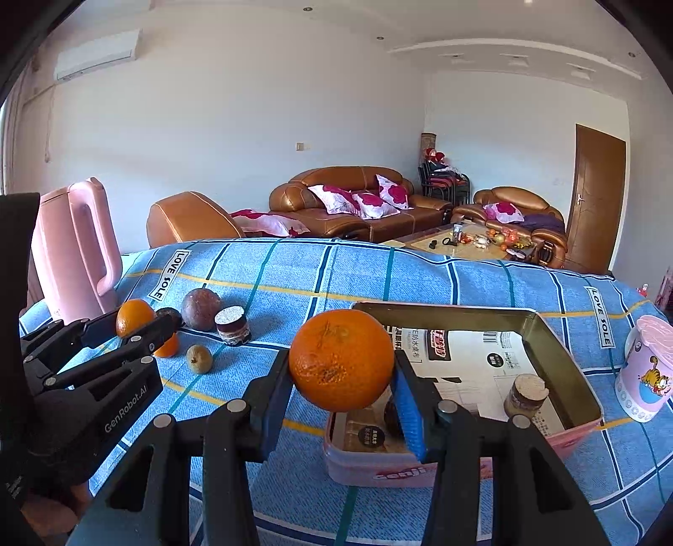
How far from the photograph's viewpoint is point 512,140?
2.767 m

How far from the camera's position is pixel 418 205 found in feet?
10.018

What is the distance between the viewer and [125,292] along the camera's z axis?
32.9 cm

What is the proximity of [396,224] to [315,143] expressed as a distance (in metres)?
1.304

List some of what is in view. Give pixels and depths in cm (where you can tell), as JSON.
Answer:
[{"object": "pink tin box", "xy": [585, 391]}, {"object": "purple passion fruit", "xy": [201, 309], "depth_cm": 25.2}, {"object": "small tan fruit", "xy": [199, 359], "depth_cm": 20.4}, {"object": "round cake", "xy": [232, 326], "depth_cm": 24.0}, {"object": "bigger orange", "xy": [342, 360], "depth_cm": 9.4}, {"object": "pink cup", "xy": [644, 374]}]

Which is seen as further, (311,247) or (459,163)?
(459,163)

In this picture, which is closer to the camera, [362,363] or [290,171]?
[362,363]

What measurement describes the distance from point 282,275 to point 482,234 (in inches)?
74.63

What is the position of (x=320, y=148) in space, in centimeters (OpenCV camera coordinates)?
(-21.0, -158.7, 258.9)

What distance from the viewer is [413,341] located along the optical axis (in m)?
0.245

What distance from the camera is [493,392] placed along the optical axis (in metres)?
0.186

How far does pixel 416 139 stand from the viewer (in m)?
3.620

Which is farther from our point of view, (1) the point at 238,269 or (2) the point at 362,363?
(1) the point at 238,269

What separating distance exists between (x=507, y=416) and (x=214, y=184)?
2450 mm

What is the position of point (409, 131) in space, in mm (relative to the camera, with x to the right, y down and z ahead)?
(1124, -2528, 3463)

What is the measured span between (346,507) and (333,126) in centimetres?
319.7

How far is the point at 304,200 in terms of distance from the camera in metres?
2.256

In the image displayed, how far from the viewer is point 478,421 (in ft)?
0.217
